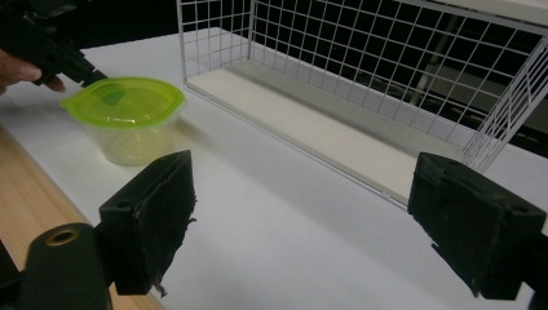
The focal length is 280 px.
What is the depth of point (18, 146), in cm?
31.4
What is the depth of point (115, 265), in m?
0.065
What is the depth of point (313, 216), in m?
0.279
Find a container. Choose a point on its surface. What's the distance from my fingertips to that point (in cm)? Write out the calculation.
Where the fingertips would meet: at (295, 171), depth ≈ 11.2 cm
Container: at (129, 119), depth ≈ 27.1 cm
Forward = object depth - fingertip depth = 27.1 - 11.2 = 15.9 cm
Right of the fingertips ≈ -14.8 cm
Down from the fingertips ≈ -4.1 cm
Distance = √(forward² + right² + down²) = √(15.9² + (-14.8)² + (-4.1)²) = 22.1 cm
